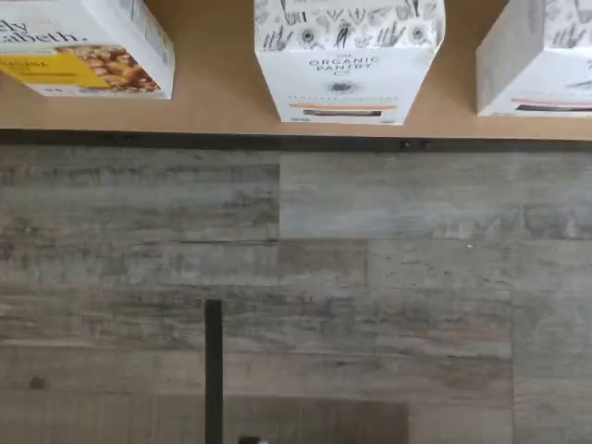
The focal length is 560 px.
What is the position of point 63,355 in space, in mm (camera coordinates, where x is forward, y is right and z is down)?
(620, -265, 136)

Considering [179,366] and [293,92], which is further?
[179,366]

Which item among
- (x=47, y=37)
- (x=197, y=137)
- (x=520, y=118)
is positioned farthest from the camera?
(x=197, y=137)

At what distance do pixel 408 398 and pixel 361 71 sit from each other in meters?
0.352

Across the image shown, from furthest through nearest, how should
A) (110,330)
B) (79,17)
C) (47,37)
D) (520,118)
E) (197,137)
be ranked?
1. (110,330)
2. (197,137)
3. (520,118)
4. (47,37)
5. (79,17)

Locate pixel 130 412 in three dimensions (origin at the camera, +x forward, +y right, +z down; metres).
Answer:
(0.610, -0.188, 0.195)

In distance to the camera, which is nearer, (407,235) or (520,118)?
(520,118)

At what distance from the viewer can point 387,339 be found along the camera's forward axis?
596mm

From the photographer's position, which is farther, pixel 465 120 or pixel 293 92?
pixel 465 120

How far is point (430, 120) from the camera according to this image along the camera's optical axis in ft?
1.778

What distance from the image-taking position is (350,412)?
0.594 meters

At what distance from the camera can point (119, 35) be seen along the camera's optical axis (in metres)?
0.420

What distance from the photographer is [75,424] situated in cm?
61.4

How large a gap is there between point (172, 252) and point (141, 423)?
188mm

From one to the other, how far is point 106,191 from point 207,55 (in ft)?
0.636

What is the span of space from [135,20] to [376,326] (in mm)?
375

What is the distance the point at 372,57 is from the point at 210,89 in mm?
225

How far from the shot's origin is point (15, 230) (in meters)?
0.634

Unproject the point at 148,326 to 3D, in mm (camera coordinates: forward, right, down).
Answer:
(614, -171, 104)

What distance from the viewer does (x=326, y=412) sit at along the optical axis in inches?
23.45

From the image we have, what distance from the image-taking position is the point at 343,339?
60.0 cm

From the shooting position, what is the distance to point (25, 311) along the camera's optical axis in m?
0.626

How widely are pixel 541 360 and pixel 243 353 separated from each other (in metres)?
0.313
